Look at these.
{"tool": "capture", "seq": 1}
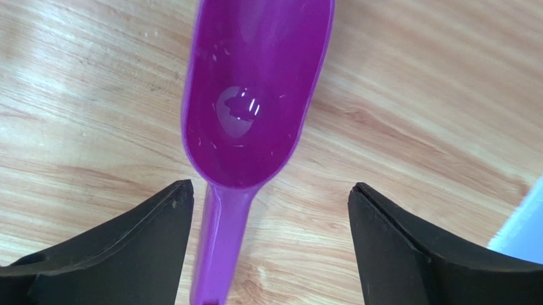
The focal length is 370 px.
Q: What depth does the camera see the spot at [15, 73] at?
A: 19.1 cm from the camera.
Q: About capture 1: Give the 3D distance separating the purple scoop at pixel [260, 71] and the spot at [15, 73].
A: They're about 12.8 cm apart.
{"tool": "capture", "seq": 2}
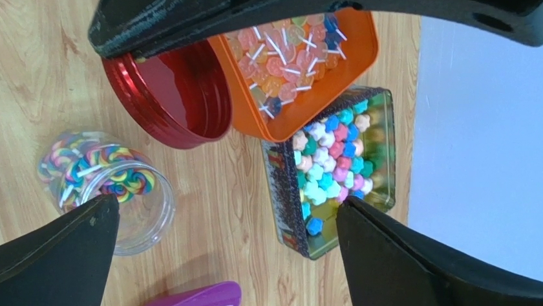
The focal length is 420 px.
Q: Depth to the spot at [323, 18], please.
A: The spot at [323, 18] sits about 49.0 cm away.
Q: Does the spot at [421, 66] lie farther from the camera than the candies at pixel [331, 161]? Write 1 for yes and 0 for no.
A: 1
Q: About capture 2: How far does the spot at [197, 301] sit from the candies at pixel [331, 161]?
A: Straight line: 24.1 cm.
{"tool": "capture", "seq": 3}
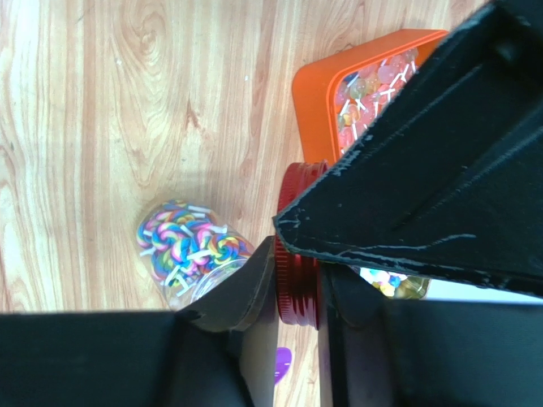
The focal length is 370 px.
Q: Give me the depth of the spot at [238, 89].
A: About 32.3 cm.
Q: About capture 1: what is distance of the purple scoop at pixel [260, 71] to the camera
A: Maybe 18.5 cm.
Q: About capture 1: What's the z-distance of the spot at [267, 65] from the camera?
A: Roughly 18.3 cm.
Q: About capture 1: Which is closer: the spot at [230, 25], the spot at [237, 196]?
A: It looks like the spot at [230, 25] is nearer.
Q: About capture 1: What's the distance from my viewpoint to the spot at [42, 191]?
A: Roughly 22.0 cm from the viewpoint.
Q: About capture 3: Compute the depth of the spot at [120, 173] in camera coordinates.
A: It's about 29.5 cm away.
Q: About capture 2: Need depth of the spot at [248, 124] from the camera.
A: The camera is 42.6 cm from the spot at [248, 124].
